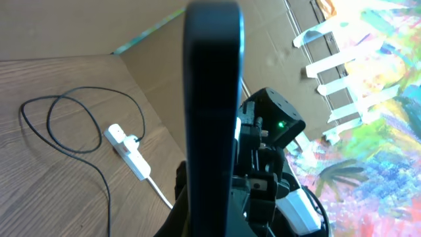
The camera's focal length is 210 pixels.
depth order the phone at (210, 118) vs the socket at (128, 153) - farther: socket
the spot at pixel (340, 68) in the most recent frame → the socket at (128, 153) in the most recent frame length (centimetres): 95.0
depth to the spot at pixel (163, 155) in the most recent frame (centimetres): 93.3
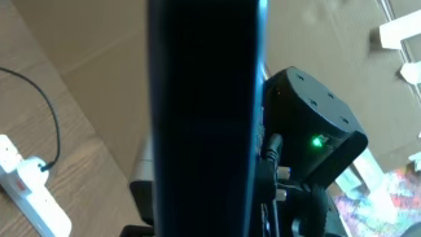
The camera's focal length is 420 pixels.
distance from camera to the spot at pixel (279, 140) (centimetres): 25.5
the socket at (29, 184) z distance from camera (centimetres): 64.9
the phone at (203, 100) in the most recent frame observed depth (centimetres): 4.6
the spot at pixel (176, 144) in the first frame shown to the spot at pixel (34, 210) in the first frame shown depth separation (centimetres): 70.1
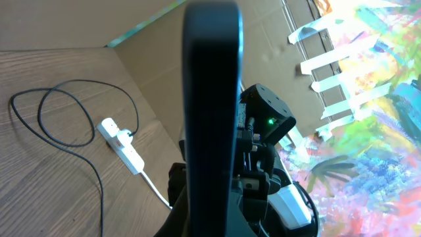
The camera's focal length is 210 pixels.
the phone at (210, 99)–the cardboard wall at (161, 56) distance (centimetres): 101.8
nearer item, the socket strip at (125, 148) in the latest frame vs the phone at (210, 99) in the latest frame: phone
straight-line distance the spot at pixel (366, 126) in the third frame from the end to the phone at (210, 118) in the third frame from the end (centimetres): 123.7
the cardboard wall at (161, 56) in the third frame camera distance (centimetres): 99.6
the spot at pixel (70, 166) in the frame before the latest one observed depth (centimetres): 88.0
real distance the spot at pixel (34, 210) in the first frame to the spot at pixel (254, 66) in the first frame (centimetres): 88.3
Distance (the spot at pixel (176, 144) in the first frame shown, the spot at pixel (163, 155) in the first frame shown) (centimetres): 17.9
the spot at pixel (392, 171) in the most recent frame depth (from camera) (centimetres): 111.4
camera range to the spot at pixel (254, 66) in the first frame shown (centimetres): 97.2
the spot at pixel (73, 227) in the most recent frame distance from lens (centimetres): 46.1
